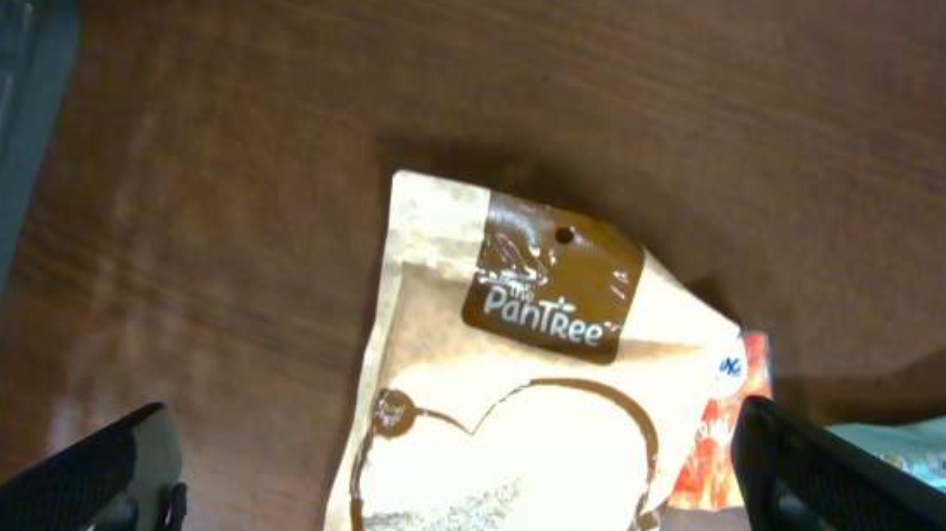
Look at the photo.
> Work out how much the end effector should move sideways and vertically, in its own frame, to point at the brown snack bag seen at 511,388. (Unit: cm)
Right by 2.3 centimeters, down by 9.8 centimeters
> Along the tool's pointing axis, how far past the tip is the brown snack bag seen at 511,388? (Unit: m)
0.122 meters
